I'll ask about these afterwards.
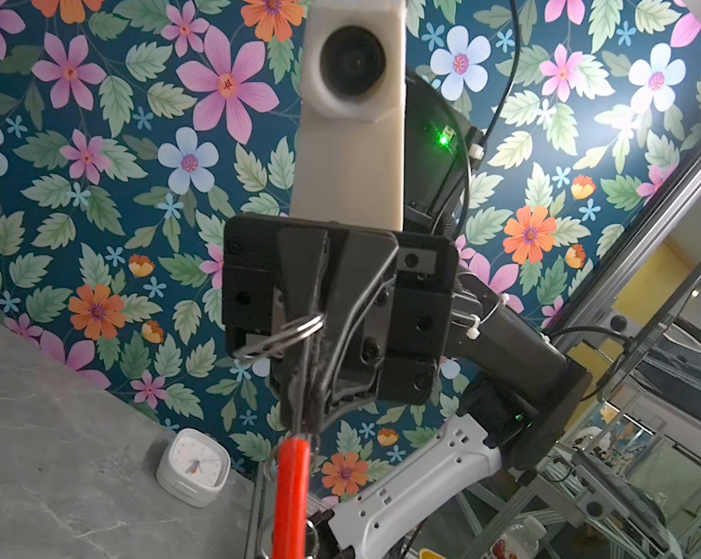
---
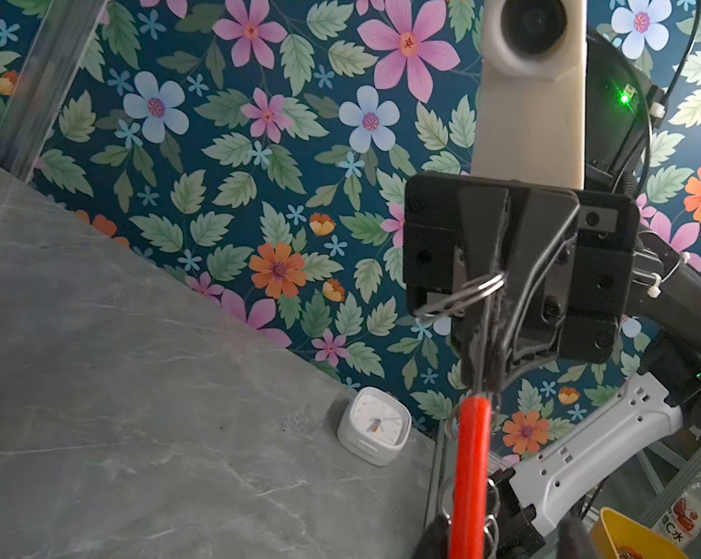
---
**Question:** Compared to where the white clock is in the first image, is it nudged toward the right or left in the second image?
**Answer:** Right.

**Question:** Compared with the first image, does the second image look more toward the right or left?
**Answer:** Left.

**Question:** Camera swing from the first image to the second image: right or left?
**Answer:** Left.

